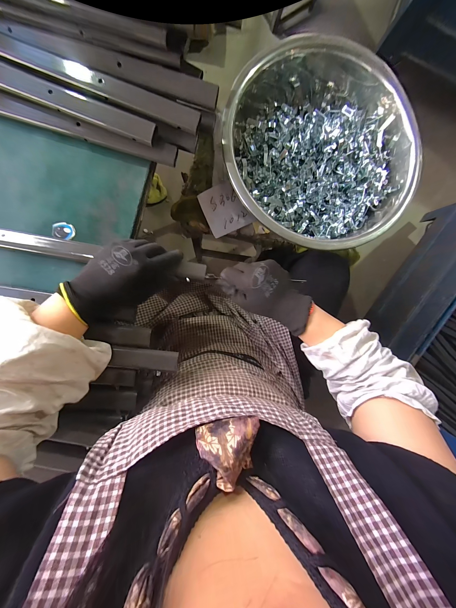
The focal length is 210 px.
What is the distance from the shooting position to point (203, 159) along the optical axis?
473 millimetres

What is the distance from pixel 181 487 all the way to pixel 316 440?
129 mm

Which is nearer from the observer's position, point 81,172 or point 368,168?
point 81,172

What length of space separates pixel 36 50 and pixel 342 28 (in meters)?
1.548

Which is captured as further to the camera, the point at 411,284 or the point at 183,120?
the point at 411,284

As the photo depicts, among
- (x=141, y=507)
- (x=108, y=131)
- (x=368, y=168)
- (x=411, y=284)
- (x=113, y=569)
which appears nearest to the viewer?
(x=113, y=569)

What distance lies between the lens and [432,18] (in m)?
0.851

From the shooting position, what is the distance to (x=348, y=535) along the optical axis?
0.499ft

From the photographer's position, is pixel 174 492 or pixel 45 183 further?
pixel 45 183

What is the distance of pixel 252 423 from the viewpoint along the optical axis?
18.4 centimetres

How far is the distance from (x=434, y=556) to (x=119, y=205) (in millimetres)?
494

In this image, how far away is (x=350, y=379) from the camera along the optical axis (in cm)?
30.8

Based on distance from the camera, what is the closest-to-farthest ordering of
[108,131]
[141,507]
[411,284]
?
[141,507] → [108,131] → [411,284]

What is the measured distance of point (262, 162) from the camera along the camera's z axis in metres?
0.418

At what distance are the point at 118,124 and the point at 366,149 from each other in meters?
0.444

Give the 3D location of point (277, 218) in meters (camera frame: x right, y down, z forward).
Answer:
(0.102, -0.177, 0.436)

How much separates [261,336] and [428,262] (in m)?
0.958

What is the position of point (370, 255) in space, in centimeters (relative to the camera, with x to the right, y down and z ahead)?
(87.3, -29.9, 129.3)

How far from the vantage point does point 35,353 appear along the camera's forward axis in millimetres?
217

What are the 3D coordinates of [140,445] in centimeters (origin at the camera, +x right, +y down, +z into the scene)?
(-7.7, 12.4, 18.6)

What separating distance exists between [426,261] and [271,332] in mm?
946

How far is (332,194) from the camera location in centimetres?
43.9

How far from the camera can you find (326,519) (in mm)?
158
